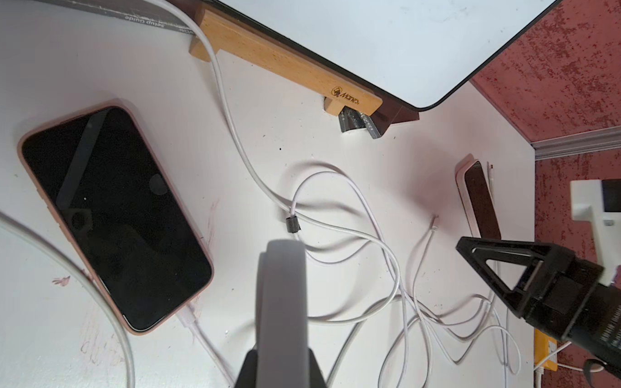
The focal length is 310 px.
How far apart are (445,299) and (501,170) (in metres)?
0.307

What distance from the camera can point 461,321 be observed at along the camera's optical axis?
49.9cm

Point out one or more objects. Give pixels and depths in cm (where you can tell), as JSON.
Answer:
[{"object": "phone", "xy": [115, 220], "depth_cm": 20.6}, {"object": "charging cable", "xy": [194, 331]}]

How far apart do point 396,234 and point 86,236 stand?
1.142 feet

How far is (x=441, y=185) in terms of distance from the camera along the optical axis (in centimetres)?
50.2

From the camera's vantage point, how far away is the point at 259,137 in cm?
29.8

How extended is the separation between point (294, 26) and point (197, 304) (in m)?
0.231

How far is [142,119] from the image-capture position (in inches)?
9.07

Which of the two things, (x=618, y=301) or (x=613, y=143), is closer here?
(x=618, y=301)

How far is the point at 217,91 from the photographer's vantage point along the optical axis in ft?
0.895

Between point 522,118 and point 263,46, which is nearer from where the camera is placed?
point 263,46

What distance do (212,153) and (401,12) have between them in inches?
7.86

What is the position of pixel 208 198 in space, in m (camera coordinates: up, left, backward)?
(-0.004, 0.090, -0.260)

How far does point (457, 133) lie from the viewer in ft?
1.794

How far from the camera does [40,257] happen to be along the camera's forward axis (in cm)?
18.4

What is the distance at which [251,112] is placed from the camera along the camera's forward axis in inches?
11.58

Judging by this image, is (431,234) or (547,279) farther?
(431,234)

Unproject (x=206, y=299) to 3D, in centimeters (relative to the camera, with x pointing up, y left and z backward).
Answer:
(-8.3, 8.9, -25.2)
